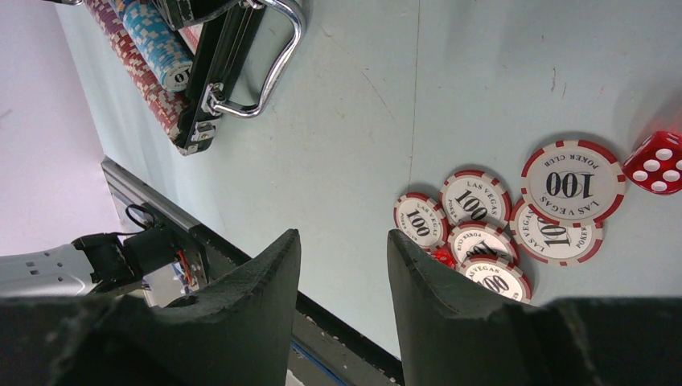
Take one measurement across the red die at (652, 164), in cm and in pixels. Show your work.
Real size ≈ 2.1 cm
Opposite edges: (652, 134), (652, 191)
Size in pixels = 191 − 134 = 57 px
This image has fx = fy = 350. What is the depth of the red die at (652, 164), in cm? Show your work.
Distance from the camera = focal length × real size / size in pixels = 350 × 2.1 / 57 = 12.9 cm
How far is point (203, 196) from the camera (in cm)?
43.3
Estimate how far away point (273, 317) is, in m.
0.094
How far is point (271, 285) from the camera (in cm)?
9.3
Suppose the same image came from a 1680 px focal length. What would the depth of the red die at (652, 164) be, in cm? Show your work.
Distance from the camera = focal length × real size / size in pixels = 1680 × 2.1 / 57 = 61.9 cm
